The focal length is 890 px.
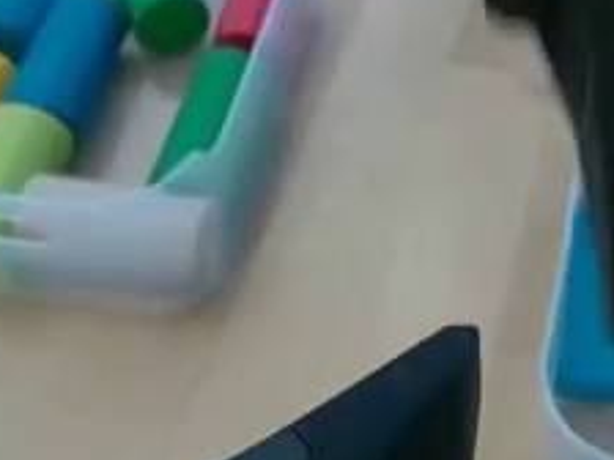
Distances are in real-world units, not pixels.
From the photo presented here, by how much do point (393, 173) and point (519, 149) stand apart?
5.3 centimetres

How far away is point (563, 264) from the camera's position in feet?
1.03

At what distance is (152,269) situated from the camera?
12.74 inches

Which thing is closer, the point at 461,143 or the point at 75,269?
the point at 75,269

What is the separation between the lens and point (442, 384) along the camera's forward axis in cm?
8.2

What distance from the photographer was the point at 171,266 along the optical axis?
32.2cm

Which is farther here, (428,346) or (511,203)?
(511,203)

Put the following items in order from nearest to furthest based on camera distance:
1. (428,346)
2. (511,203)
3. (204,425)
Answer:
(428,346)
(204,425)
(511,203)

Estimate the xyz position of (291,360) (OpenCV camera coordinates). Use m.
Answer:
(-0.004, 0.045, 0.320)

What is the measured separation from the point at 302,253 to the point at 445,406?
260mm

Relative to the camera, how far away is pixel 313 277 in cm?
33.7

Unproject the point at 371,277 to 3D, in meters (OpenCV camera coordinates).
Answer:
(0.025, 0.018, 0.334)

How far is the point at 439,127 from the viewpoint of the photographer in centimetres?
36.8

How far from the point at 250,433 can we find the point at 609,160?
0.21m

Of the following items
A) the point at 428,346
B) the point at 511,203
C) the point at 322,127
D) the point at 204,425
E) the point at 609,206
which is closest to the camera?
the point at 428,346

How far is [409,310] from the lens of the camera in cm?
32.4

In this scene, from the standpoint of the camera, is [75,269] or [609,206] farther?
[75,269]

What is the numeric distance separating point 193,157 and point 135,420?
90 mm

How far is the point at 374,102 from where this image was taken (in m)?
0.38

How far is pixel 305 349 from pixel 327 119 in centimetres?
10.4

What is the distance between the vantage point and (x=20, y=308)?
1.131 feet

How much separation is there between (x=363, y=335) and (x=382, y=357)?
0.036ft

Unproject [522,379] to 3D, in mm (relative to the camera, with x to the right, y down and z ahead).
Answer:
(74, 52, 304)
